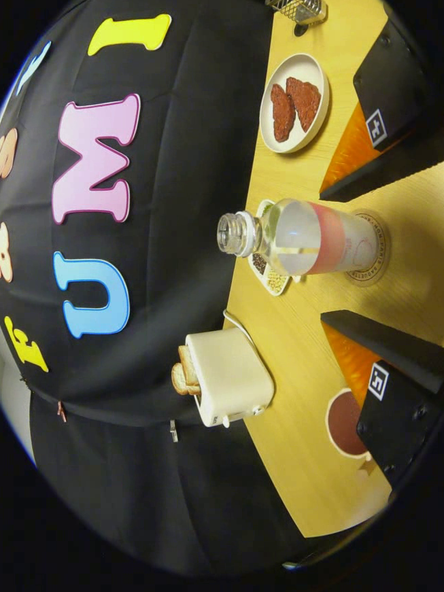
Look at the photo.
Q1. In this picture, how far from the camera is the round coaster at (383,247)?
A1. 6.5 inches

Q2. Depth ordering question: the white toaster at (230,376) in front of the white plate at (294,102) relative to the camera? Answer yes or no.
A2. no

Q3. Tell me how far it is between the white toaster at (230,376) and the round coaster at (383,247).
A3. 14.9 inches

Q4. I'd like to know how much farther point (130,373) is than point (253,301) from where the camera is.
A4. 10.8 inches

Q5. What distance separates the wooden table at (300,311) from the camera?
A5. 13.6 inches

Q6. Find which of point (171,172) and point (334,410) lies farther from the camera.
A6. point (171,172)

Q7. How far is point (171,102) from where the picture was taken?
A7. 15.2 inches

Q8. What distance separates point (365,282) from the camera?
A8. 7.9 inches

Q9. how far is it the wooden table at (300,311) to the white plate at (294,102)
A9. 13.9 inches

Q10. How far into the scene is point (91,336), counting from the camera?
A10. 25.8 inches

